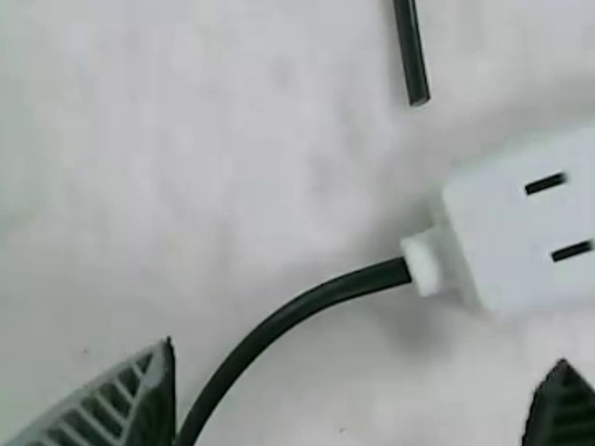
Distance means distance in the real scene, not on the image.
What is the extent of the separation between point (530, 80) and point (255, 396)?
3.16 inches

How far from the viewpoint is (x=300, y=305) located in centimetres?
14.1

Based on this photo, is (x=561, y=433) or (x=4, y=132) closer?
(x=561, y=433)

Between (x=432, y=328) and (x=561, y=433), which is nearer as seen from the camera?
(x=561, y=433)

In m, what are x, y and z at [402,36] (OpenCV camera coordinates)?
(0.020, -0.036, 0.145)

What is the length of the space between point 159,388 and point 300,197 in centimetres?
5.2

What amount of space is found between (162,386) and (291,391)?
40mm

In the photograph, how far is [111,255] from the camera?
5.92 inches

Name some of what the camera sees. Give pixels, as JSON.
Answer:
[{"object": "black cord", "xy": [250, 347]}]

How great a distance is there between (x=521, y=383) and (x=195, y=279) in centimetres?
6.5

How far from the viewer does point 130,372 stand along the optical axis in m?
0.112

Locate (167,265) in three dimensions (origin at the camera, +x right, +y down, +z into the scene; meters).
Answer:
(-0.027, 0.009, 0.149)

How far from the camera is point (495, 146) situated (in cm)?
14.4

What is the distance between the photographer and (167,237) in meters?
0.149

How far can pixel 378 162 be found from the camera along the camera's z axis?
5.74 inches

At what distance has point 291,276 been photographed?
14.6cm

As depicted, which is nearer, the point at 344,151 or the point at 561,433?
the point at 561,433

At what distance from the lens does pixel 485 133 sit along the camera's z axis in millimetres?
144
